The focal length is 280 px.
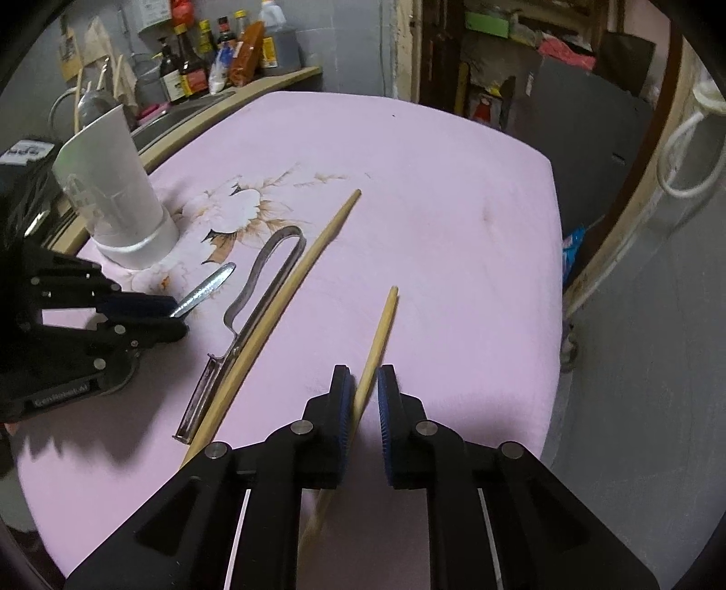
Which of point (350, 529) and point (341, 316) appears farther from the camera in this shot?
point (341, 316)

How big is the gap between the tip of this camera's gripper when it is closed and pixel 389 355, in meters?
0.018

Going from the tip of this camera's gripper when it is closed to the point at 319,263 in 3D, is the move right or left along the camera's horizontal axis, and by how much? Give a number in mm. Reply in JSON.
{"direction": "left", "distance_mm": 26}

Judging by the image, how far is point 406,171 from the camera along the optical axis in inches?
8.63

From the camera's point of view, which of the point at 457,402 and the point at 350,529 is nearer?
the point at 350,529

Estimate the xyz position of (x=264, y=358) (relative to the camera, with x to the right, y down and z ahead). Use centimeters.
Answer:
(-5.0, 2.9, 13.8)

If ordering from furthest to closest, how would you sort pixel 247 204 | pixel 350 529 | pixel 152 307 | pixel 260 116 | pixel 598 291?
pixel 598 291 → pixel 260 116 → pixel 247 204 → pixel 152 307 → pixel 350 529

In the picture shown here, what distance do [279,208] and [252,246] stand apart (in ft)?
0.135

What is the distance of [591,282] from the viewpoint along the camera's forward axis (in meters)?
0.696

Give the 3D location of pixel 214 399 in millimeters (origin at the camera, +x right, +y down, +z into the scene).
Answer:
(-76, 51, 126)

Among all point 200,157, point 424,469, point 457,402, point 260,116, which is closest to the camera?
point 424,469

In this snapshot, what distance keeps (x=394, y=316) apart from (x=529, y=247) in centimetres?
11.5

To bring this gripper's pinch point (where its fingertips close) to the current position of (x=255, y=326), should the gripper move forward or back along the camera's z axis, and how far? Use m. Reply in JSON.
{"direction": "forward", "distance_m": 0.020}

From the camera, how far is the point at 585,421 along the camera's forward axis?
23.36 inches

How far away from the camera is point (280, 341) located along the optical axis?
0.469ft

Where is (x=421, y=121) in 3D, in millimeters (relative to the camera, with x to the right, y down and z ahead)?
(72, -214, 274)

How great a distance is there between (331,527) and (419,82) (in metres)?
0.826

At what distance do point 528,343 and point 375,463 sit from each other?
0.330ft

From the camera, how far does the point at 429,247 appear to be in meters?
0.172

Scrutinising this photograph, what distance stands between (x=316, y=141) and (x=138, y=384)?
0.272 meters

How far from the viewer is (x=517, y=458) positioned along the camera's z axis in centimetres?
5.8

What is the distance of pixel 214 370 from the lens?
0.136 m

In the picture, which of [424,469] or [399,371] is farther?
[399,371]

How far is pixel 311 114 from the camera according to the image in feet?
0.981

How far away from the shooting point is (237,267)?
6.87 inches

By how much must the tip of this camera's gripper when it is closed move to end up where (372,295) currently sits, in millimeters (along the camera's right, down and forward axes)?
(6, -41, 26)

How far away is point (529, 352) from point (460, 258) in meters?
0.072
